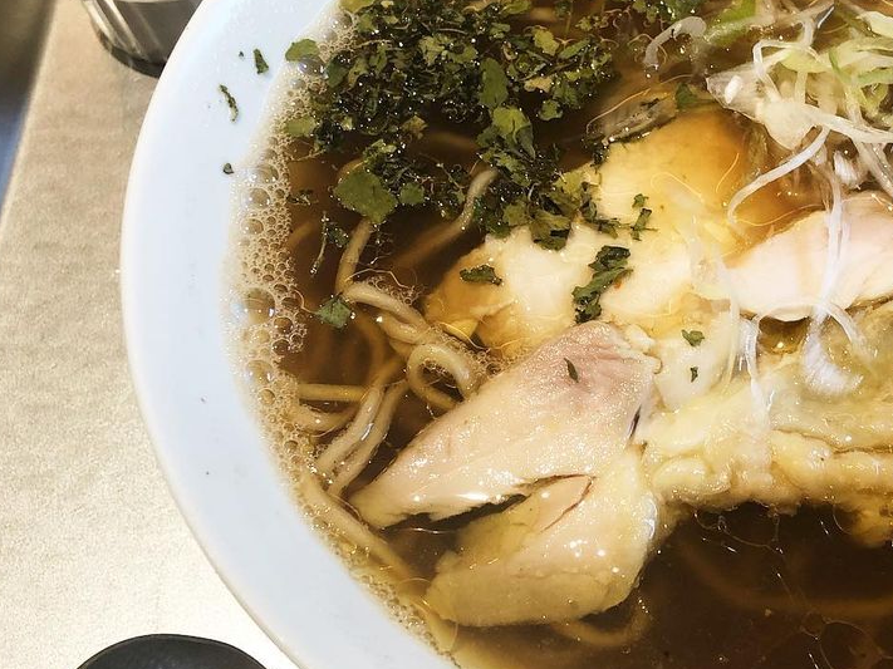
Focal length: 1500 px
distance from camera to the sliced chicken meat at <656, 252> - 284 millimetres
